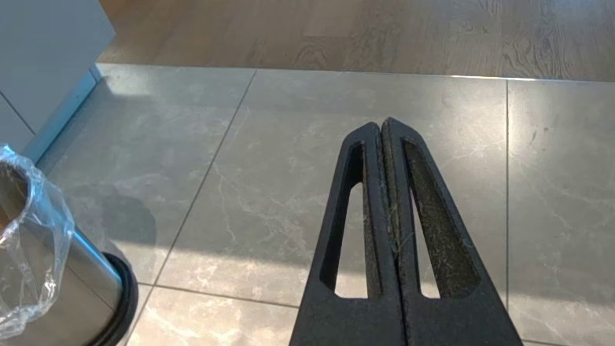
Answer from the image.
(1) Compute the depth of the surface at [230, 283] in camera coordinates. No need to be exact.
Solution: The surface at [230, 283] sits about 83 centimetres away.
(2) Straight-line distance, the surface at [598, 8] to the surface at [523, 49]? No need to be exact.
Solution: I'd say 25 centimetres.
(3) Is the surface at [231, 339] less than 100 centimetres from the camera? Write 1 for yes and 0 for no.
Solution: 1
